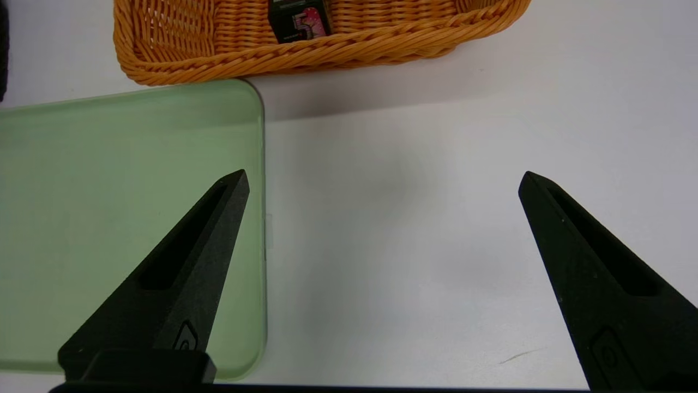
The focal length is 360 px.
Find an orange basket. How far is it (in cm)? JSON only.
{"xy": [185, 40], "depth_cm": 31.0}
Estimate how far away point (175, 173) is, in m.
0.342
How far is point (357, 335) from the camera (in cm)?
29.1
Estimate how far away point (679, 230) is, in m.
0.256
